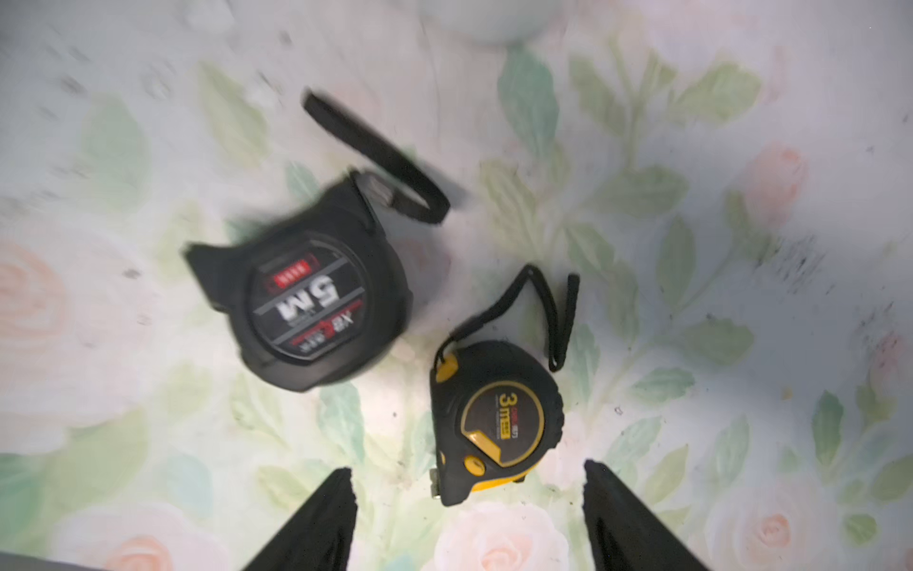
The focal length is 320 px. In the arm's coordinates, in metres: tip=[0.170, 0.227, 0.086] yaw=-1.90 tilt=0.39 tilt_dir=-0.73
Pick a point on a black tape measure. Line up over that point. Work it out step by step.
Black tape measure: at (496, 399)
Spot straight below the gripper: (446, 408)
Gap right in the picture ≈ 0.021 m
Gap up in the picture ≈ 0.003 m
Picture right, in the arm's axes = (cos(yaw), sin(yaw)) = (cos(-1.90), sin(-1.90)) = (-0.323, -0.946)
Picture up, in the arm's axes = (-sin(yaw), cos(yaw)) = (0.946, -0.323)
Move = gap right × picture right + gap up × picture up = 0.021 × (-0.323, -0.946) + 0.003 × (0.946, -0.323) = (-0.004, -0.021) m
Target = tip + move = (0.170, 0.227) + (-0.004, -0.021) = (0.166, 0.206) m
Length of the move = √((-0.004)² + (-0.021)²) = 0.021 m
Already lined up (within 0.02 m)? 0.021 ≥ 0.02, so no
